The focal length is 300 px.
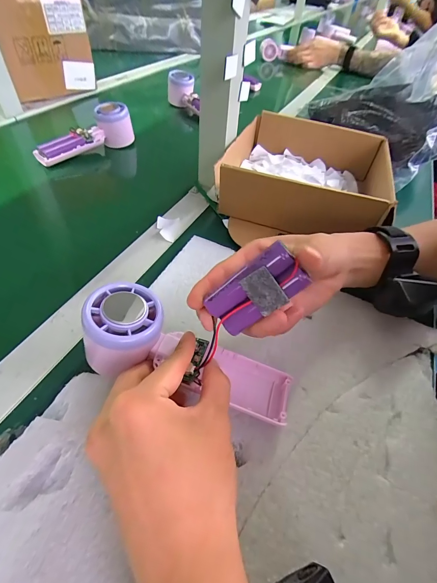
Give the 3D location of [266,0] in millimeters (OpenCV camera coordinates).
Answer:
(330, -1990, 2034)

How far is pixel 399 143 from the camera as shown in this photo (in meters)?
0.454

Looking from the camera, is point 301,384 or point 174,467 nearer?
point 174,467

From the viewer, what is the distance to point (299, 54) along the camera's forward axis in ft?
3.224

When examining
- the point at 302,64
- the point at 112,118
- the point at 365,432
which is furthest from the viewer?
the point at 302,64

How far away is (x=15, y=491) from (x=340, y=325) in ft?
0.922

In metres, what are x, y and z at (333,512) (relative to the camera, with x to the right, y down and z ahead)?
(0.074, 0.142, 0.194)

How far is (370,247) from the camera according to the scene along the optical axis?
27.9 cm

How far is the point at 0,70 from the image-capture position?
0.525 m

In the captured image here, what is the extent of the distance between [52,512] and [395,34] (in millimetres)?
1744

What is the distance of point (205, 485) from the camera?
145mm

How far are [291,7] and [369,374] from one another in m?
2.329

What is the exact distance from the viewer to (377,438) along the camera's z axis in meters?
0.224

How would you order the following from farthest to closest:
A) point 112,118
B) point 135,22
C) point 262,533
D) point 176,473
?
point 135,22, point 112,118, point 262,533, point 176,473

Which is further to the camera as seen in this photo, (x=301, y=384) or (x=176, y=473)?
(x=301, y=384)

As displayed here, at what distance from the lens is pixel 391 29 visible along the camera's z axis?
114.6 centimetres

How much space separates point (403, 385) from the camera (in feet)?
0.834

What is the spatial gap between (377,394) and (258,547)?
14.2 cm

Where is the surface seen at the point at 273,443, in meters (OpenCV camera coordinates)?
(0.040, 0.111, 0.220)

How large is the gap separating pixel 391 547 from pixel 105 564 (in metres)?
0.169

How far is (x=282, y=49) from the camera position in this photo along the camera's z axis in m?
1.003

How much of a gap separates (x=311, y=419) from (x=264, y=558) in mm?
92

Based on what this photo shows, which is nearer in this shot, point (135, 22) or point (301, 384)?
point (301, 384)
